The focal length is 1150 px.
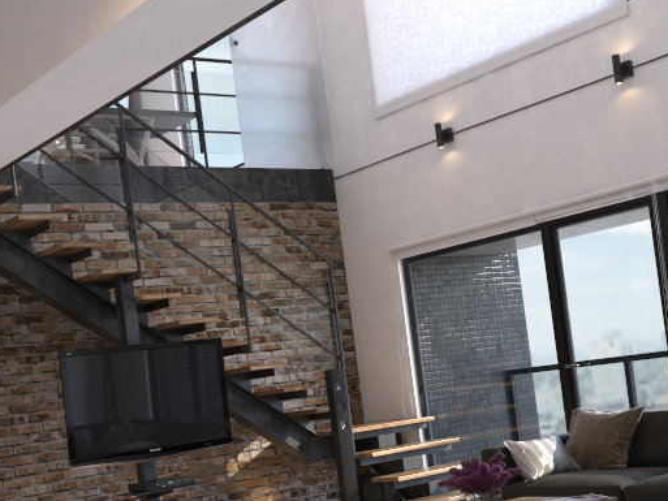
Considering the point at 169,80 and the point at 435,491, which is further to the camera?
the point at 169,80

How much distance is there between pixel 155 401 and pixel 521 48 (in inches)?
140

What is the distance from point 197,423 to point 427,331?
230 cm

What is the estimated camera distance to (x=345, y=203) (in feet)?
32.8

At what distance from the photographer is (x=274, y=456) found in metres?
9.26

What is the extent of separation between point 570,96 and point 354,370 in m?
3.17

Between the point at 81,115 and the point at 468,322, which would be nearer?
the point at 81,115

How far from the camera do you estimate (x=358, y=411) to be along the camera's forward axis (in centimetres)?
985

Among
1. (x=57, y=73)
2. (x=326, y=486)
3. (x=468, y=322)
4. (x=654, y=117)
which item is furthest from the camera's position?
(x=326, y=486)

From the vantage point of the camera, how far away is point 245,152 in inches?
375

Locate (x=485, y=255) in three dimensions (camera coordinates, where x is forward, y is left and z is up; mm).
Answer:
(8762, -1144, -42)

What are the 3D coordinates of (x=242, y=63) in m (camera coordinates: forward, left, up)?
(9.67, 0.75, 1.53)

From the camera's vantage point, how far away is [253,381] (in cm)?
927

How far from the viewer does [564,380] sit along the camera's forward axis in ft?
26.7

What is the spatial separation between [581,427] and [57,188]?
12.0 ft

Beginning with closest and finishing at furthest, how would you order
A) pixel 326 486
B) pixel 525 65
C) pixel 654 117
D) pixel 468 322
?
1. pixel 654 117
2. pixel 525 65
3. pixel 468 322
4. pixel 326 486

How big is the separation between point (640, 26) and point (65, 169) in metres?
3.80

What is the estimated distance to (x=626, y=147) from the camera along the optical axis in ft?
25.0

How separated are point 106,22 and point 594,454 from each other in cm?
450

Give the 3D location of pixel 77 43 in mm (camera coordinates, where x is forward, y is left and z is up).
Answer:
(3707, 804, 645)

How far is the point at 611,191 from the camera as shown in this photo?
25.1 feet

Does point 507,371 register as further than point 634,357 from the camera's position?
Yes

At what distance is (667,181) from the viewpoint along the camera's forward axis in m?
7.35
